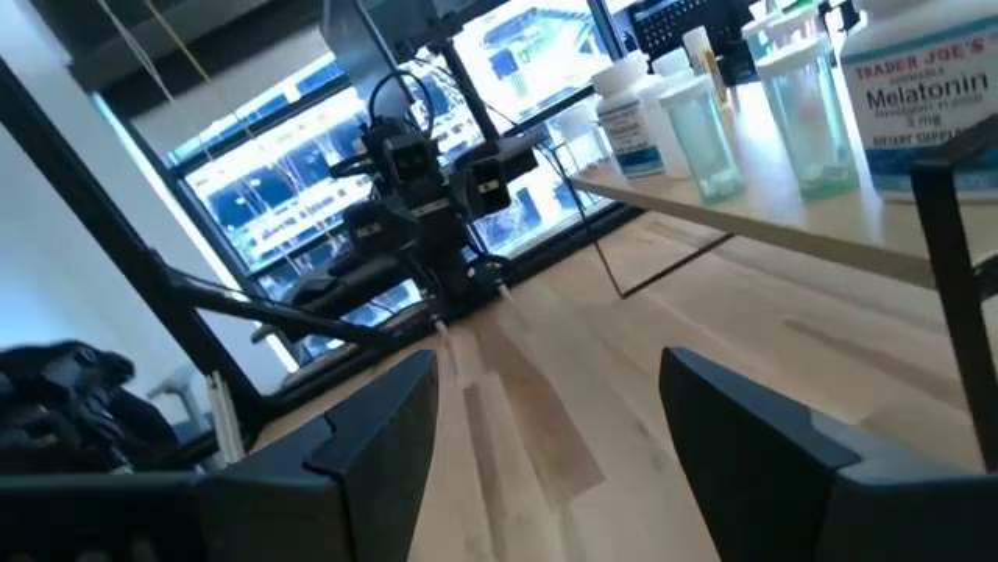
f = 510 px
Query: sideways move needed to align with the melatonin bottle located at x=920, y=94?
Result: 11.6 cm right
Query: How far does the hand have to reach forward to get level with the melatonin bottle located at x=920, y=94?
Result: ~6.9 cm
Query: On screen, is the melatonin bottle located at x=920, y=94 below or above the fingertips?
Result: above
